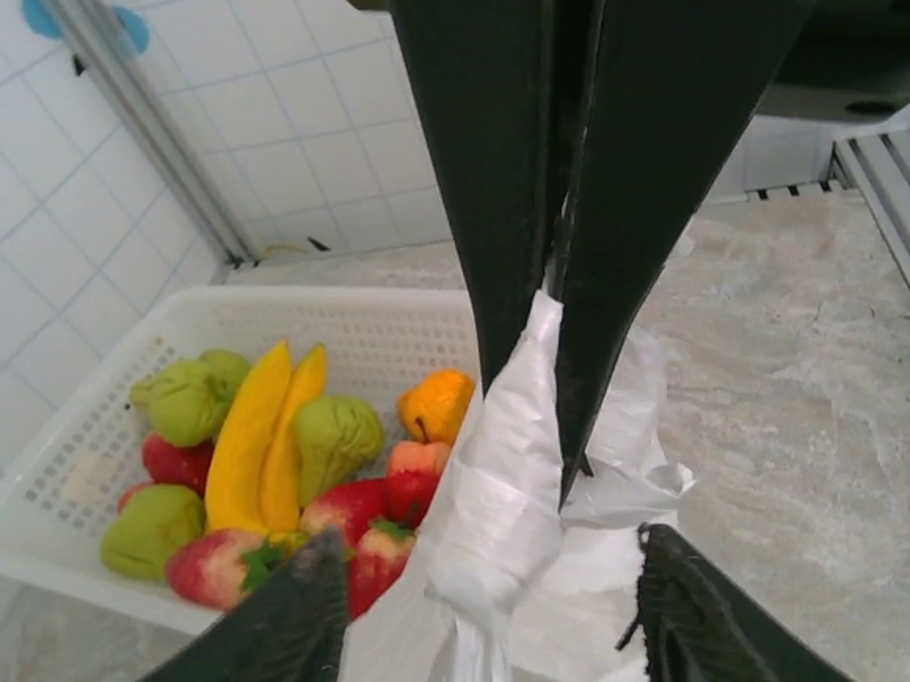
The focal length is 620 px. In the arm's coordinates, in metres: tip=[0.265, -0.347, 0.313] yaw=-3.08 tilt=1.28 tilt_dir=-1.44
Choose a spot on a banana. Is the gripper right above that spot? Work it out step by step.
Banana: pixel (251, 441)
Going straight down, the gripper lands at: (493, 561)
Offset right in the picture ~ -0.241 m
Offset up in the picture ~ 0.233 m
Picture right, in the arm's axes = (cos(yaw), sin(yaw)) = (cos(-3.08), sin(-3.08)) = (-0.998, -0.062)
Picture up, in the arm's axes = (-sin(yaw), cos(yaw)) = (0.062, -0.998)
Move = offset right * picture right + offset up * picture up = -0.241 * (-0.998, -0.062) + 0.233 * (0.062, -0.998) = (0.255, -0.218) m
New position = tip + move = (0.265, -0.347) + (0.255, -0.218) = (0.520, -0.565) m
Distance to move = sqrt(0.255**2 + (-0.218)**2) = 0.335 m
Lined up (within 0.02 m)? 0.335 >= 0.02, so no
